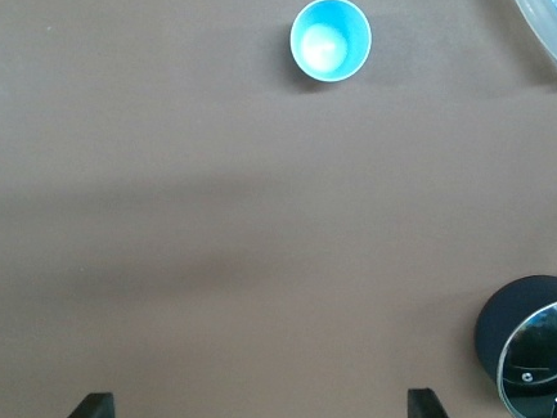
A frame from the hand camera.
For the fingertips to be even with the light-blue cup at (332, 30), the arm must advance 38.8 cm.
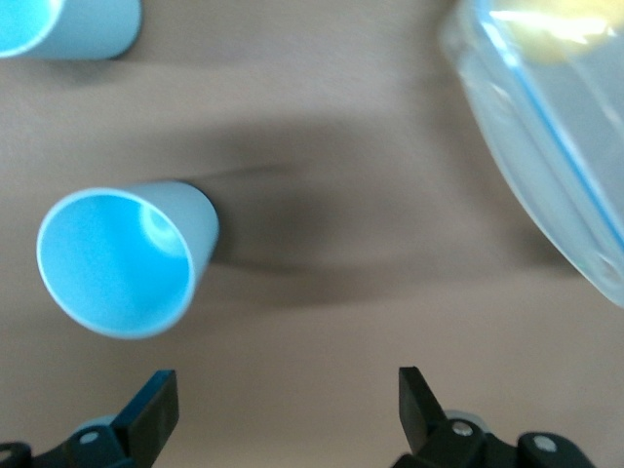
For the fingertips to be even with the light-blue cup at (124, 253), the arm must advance 8.3 cm.
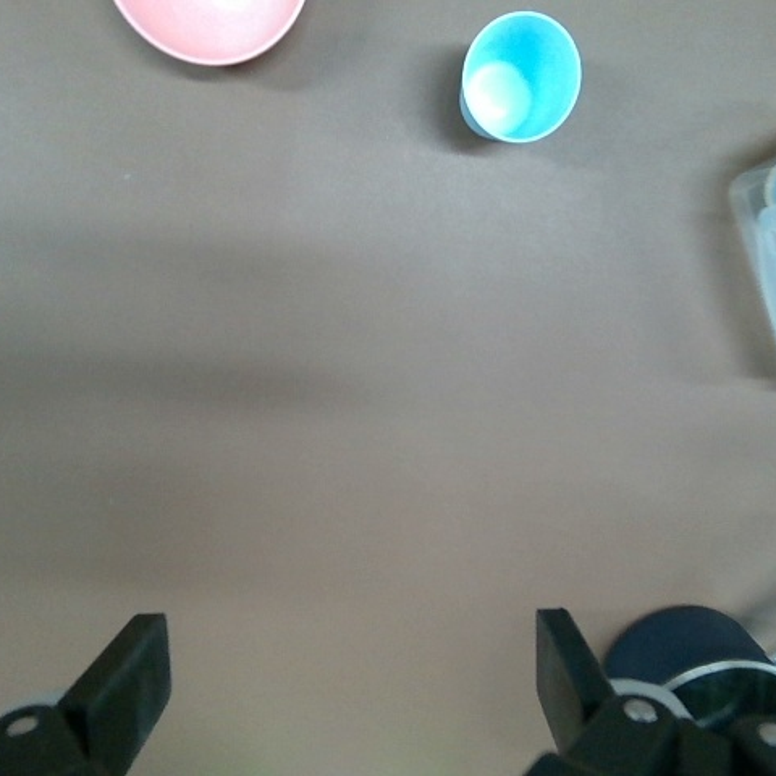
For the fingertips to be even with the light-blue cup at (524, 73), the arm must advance 33.2 cm.
